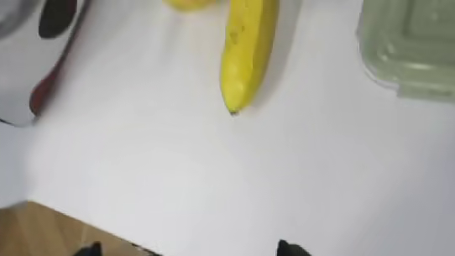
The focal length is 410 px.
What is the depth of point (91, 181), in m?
0.41
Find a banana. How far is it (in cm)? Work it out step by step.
Pixel: (247, 46)
Edges: (224, 51), (268, 58)
Apparent size = √((268 - 224)² + (58 - 51)²) = 45 px
Real size ≈ 3.4 cm
Depth = focal length × real size / apparent size = 410 × 3.4 / 45 = 31.0 cm
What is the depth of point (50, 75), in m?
0.40
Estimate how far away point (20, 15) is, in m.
0.32
